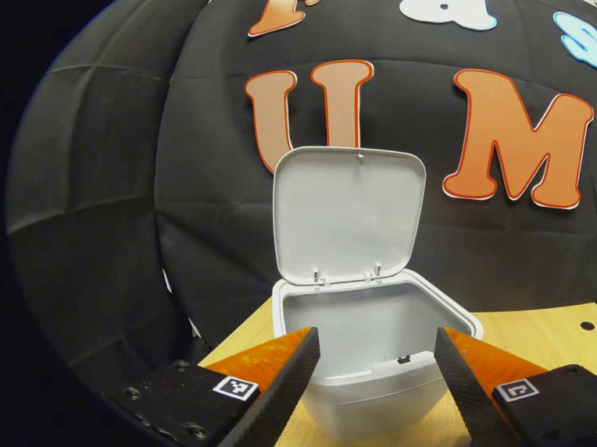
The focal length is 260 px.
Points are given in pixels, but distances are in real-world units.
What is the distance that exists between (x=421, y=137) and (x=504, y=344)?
0.64 m

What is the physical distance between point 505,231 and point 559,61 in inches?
21.07

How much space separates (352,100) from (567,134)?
50.3 centimetres

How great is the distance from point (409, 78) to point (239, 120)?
444 millimetres

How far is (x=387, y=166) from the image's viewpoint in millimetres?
309

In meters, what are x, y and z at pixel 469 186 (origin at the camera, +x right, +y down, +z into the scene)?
(0.355, -0.089, 0.433)

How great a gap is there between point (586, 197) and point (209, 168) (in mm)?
1025

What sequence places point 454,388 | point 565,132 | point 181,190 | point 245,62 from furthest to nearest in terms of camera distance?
point 181,190 > point 245,62 > point 565,132 > point 454,388

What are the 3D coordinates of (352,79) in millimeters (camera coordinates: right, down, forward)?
(84, -325, 414)

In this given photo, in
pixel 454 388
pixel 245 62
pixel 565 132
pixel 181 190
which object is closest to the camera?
pixel 454 388

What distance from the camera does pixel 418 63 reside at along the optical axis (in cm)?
38.2

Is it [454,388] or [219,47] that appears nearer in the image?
[454,388]

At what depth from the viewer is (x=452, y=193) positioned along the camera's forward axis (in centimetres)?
45.7

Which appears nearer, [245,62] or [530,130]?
[530,130]

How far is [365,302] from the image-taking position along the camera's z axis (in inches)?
15.40

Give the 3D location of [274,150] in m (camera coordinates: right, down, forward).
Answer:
(-0.068, -0.205, 0.608)

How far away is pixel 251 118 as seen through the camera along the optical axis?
607mm

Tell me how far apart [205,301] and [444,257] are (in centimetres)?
82.3

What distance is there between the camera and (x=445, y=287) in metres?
0.58

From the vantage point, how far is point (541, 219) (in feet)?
1.26

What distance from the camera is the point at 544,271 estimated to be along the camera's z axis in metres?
0.43

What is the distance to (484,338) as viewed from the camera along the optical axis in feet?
1.54

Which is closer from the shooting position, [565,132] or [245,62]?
[565,132]
